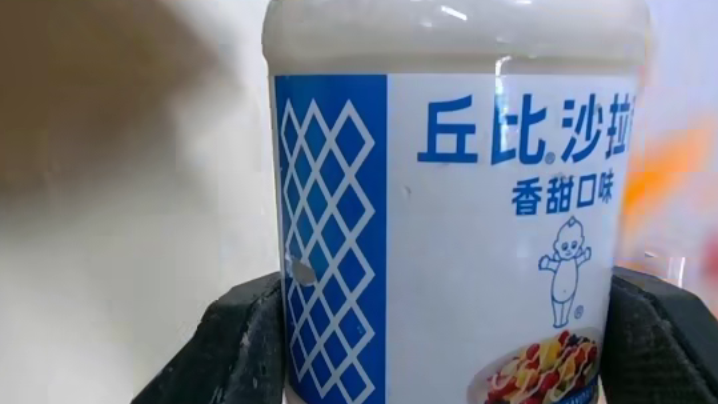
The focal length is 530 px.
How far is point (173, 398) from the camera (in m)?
0.064
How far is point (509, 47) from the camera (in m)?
0.065
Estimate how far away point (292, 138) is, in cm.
7.6
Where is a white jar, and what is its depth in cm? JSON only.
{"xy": [456, 56], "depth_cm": 6.4}
